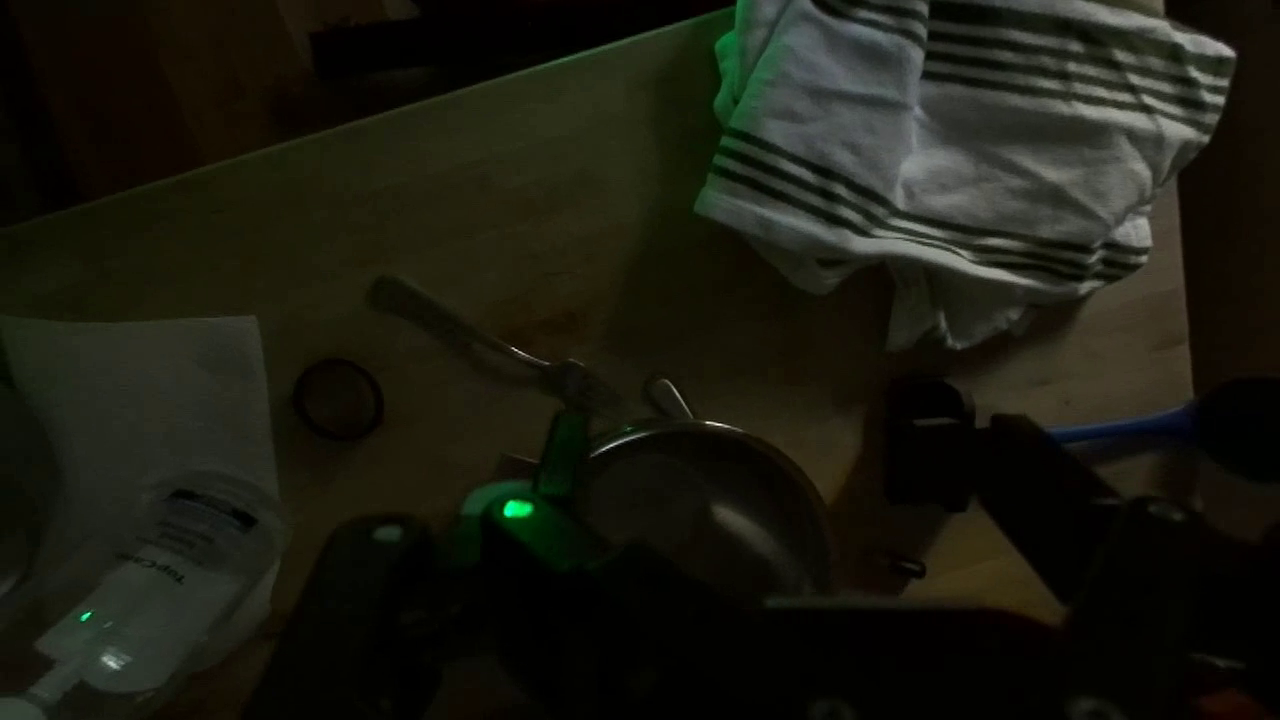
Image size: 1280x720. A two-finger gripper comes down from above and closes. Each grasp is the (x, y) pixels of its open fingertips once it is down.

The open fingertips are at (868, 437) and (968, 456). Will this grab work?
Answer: Yes

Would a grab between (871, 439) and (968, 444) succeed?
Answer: Yes

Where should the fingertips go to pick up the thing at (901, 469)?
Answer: [[866, 457], [978, 437]]

